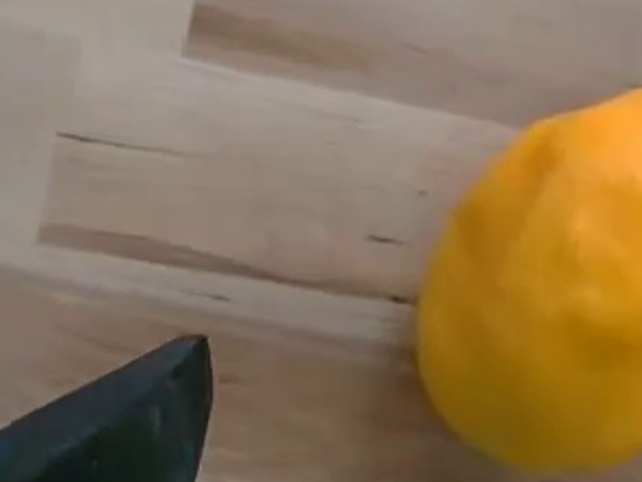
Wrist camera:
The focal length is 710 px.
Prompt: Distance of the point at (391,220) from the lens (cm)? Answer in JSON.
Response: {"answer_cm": 16.6}

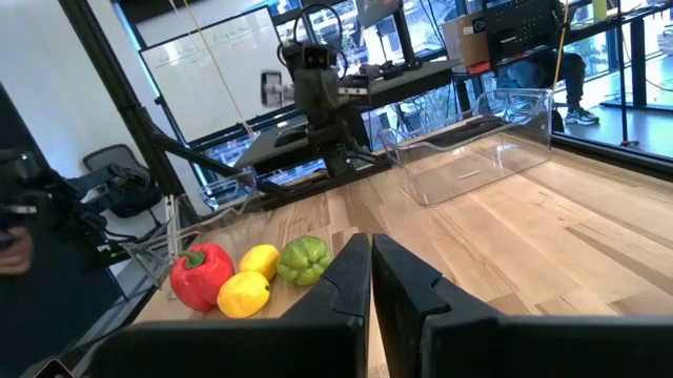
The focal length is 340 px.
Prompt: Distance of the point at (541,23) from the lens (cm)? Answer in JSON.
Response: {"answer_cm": 206.1}

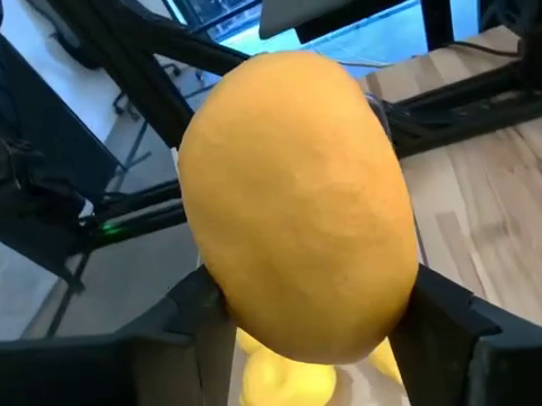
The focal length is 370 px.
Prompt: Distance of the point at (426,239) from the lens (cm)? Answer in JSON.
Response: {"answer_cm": 31.4}

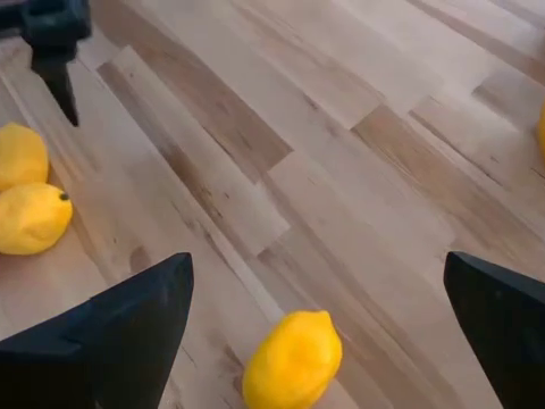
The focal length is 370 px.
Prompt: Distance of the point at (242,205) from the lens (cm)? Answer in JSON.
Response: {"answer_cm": 30.0}

